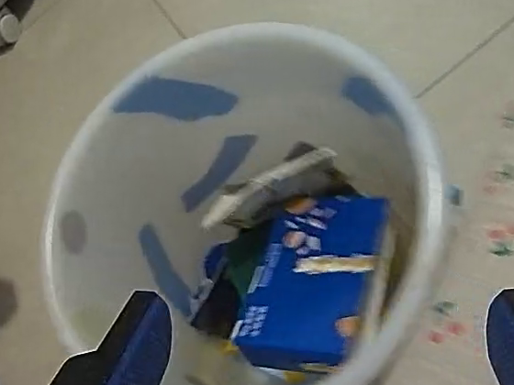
the blue biscuit box seen at [314, 285] real-world length = 9 cm
point-to-point distance the blue biscuit box seen at [314, 285]–the white trash bin seen at [107, 143] = 12 cm
